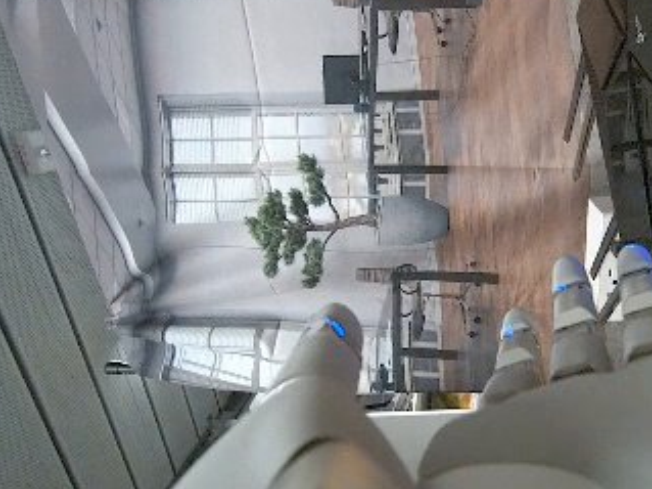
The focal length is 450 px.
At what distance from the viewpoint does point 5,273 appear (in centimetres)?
159.2

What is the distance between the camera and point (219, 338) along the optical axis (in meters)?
0.849

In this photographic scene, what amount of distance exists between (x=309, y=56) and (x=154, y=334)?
20.46 inches

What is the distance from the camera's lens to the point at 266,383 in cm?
82.2

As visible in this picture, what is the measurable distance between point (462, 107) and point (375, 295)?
0.310 metres

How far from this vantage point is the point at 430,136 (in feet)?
2.091

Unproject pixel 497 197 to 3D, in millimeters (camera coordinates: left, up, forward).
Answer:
(-247, 63, 618)

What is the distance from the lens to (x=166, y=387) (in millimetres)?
2261

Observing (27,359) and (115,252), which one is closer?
(115,252)

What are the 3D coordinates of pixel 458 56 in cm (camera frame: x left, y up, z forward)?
(-17.9, 23.2, 59.0)

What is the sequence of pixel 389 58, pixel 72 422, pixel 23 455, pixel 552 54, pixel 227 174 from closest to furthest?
1. pixel 552 54
2. pixel 389 58
3. pixel 227 174
4. pixel 23 455
5. pixel 72 422

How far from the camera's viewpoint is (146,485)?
2087 mm

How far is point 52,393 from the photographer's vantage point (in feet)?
5.590

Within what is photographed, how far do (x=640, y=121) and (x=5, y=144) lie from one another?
5.702ft

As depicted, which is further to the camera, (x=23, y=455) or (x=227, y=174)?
(x=23, y=455)

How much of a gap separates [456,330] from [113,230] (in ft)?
1.861

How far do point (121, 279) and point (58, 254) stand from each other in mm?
995

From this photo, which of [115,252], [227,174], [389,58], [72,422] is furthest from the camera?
[72,422]

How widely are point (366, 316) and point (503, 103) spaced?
1.247ft

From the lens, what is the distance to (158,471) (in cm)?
215.9

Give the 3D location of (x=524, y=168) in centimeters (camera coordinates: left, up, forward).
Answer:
(-27.8, 10.0, 59.5)

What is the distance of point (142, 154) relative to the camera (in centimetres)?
77.8

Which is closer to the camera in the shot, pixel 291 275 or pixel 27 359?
pixel 291 275
